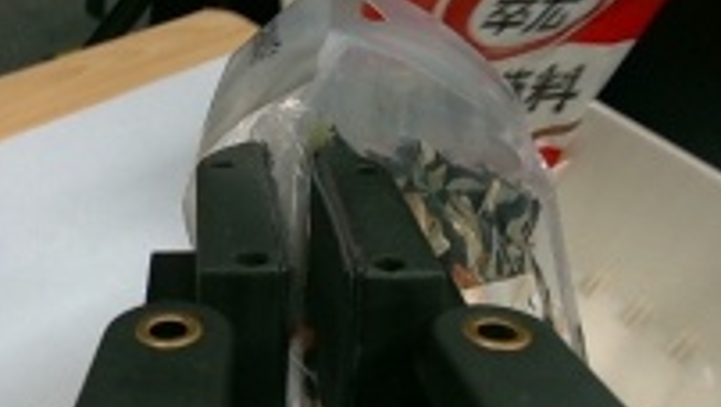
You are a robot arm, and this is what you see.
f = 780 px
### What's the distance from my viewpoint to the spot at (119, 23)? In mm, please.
1449 mm

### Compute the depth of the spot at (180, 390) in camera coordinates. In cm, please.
6.6 cm

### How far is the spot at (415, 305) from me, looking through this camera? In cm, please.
8.4 cm

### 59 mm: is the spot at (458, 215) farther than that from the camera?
yes

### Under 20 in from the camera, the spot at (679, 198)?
yes

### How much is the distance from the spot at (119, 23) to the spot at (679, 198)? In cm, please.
126.3 cm

